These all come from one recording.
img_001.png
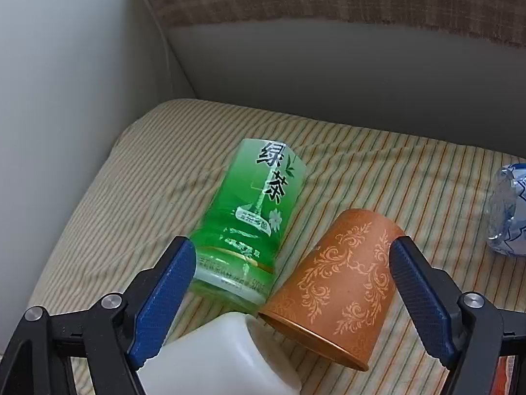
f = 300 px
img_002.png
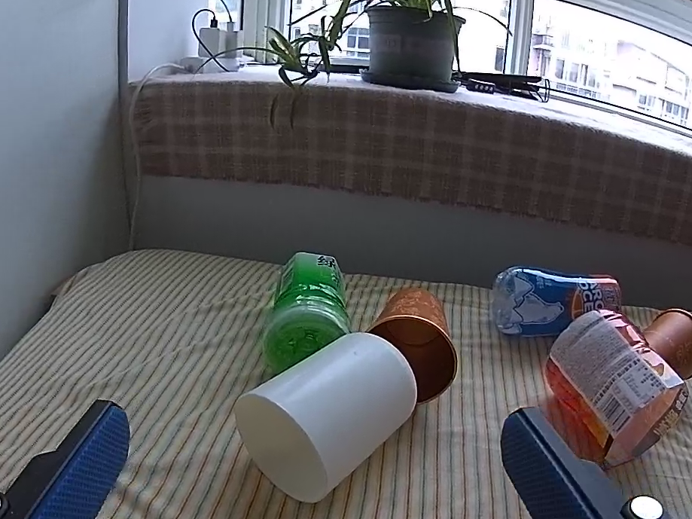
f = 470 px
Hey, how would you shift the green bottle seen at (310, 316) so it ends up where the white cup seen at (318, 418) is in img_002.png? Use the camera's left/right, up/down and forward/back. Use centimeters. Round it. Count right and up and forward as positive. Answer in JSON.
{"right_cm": 0, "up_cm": -4, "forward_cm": -9}

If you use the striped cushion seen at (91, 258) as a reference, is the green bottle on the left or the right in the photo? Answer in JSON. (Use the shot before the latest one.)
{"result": "right"}

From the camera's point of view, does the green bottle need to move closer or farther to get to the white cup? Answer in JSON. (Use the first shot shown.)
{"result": "closer"}

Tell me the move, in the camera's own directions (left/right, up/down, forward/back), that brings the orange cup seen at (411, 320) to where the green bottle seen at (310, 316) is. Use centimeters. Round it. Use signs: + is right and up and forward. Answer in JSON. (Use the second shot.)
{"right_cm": -7, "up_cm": 0, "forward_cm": 1}

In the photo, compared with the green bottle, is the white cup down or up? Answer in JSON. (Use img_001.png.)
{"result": "down"}

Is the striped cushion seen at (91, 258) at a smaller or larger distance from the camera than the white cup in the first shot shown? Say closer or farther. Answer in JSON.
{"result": "farther"}

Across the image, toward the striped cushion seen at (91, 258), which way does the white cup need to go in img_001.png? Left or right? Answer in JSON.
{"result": "left"}

